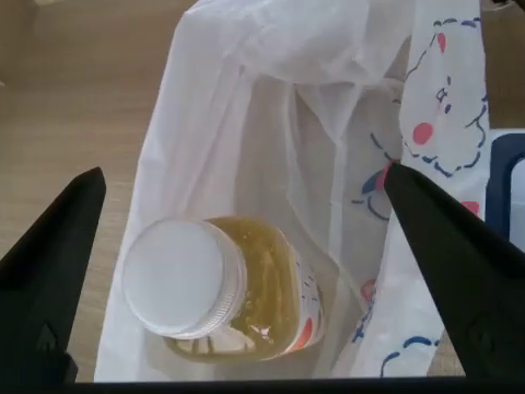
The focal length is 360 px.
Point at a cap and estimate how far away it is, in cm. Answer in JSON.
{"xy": [184, 273], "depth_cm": 9.2}
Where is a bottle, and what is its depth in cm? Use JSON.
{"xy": [220, 288], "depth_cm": 9.5}
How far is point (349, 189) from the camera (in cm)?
26.6
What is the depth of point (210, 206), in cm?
23.9
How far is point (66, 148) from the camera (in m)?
0.406
